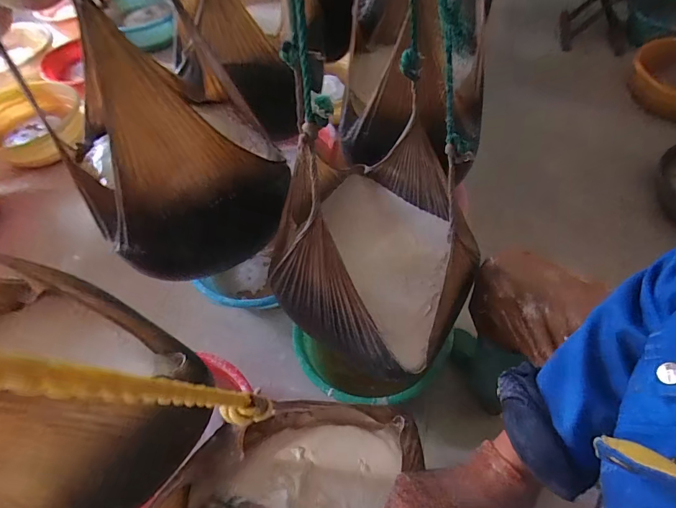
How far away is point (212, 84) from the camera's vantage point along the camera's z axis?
0.78 meters

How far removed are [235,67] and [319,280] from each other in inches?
25.75

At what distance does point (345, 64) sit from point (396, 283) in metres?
1.10

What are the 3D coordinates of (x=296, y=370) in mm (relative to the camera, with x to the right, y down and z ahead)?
(-108, 317, 1035)

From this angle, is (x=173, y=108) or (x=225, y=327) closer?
(x=173, y=108)

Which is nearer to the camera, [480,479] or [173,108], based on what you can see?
[480,479]

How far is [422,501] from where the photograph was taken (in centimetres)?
29.2

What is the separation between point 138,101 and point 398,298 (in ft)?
1.54

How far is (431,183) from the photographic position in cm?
64.6

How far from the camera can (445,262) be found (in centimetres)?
65.9

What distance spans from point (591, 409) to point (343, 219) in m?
0.51

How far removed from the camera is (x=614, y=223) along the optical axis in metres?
1.62

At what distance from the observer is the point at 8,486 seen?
0.41 metres

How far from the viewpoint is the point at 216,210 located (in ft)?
2.33

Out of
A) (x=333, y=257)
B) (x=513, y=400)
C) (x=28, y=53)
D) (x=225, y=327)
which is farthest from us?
(x=28, y=53)

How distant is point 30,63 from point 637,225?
8.843ft

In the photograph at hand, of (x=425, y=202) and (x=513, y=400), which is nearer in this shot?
(x=513, y=400)

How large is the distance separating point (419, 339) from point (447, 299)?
0.08m

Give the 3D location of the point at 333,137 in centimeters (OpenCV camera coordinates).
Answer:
(-0.6, -39.0, 134.7)

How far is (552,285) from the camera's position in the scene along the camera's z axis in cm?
52.8

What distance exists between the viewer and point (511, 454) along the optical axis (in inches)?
11.93

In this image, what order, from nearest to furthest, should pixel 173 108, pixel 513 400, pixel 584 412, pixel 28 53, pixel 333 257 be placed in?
pixel 584 412
pixel 513 400
pixel 333 257
pixel 173 108
pixel 28 53

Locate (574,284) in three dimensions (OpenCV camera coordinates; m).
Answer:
(0.336, 0.044, 0.517)
